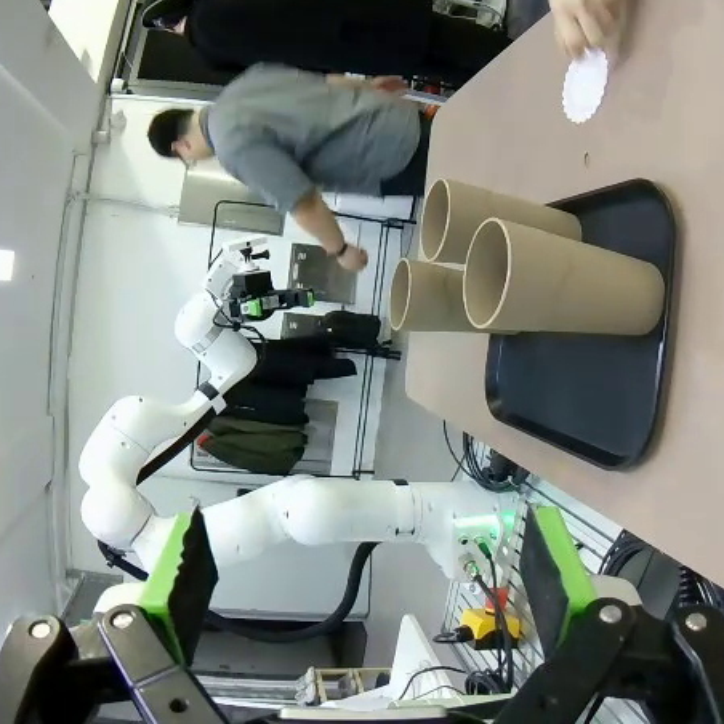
the tan cup at x=530, y=279 z distance from camera: 403 millimeters.
the tan cup at x=530, y=279 measured width: 72 millimeters.
the black tray camera range: 564 millimeters.
